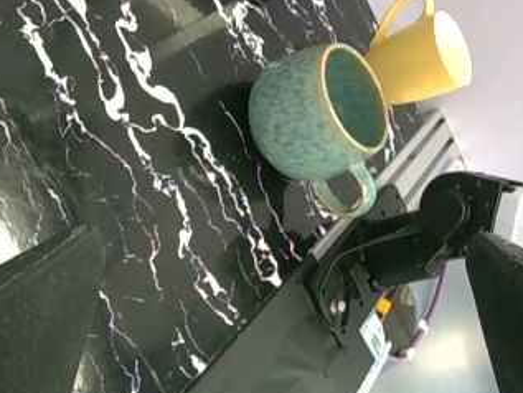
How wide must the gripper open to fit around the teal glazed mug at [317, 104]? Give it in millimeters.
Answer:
115 mm.
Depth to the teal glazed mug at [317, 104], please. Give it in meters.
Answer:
0.480 m.
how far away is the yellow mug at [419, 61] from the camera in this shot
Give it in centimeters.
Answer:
65.1 cm.
